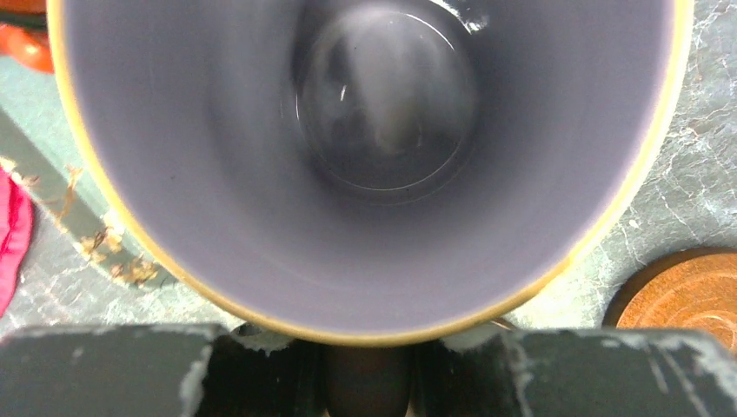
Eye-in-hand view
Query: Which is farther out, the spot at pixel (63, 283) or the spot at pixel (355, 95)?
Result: The spot at pixel (63, 283)
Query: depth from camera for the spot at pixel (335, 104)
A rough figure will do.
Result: Approximately 16 centimetres
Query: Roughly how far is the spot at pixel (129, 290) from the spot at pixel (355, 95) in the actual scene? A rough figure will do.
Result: Approximately 20 centimetres
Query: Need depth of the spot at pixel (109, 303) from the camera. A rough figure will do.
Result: Approximately 24 centimetres
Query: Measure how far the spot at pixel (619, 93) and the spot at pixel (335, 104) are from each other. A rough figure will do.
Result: Approximately 12 centimetres
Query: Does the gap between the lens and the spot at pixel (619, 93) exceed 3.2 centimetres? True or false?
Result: True
